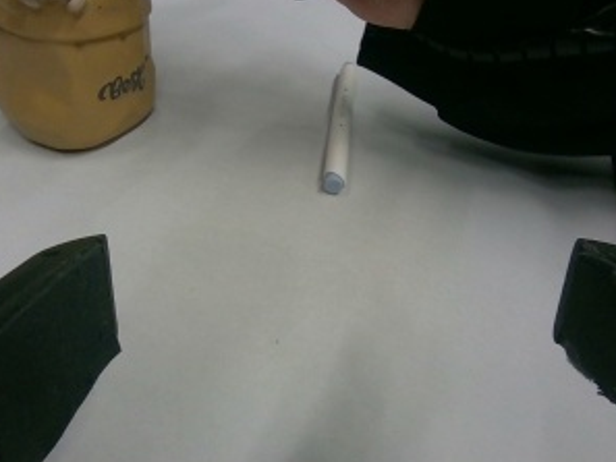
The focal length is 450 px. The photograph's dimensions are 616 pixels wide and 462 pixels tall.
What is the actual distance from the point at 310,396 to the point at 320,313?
0.124 feet

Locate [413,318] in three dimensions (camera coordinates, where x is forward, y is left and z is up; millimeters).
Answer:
(202, -47, -39)

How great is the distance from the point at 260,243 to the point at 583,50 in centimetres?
18.9

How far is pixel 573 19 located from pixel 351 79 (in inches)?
5.57

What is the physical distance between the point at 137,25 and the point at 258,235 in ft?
0.403

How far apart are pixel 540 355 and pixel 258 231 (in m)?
0.140

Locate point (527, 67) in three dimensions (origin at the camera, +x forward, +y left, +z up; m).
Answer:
(0.242, -0.116, 0.086)

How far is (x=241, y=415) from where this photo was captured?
15.7cm

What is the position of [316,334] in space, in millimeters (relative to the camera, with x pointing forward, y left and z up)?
(187, -3, -43)

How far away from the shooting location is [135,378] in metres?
0.160

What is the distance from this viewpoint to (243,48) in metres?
0.358

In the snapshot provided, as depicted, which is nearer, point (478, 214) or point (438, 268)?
point (438, 268)

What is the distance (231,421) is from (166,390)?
0.026m

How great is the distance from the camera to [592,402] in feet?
0.615

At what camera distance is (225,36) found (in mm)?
368

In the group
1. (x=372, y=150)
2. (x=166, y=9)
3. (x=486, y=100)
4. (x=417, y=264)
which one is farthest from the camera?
(x=166, y=9)

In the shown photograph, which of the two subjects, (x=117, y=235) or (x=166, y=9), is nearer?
(x=117, y=235)

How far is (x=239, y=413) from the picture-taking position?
0.517ft

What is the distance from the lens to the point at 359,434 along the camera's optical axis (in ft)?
0.527

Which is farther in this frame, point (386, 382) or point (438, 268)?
point (438, 268)

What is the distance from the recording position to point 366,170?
0.272 meters

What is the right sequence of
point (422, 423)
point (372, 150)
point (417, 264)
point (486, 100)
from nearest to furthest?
point (422, 423) → point (417, 264) → point (486, 100) → point (372, 150)

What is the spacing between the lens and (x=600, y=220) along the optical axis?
0.280 m
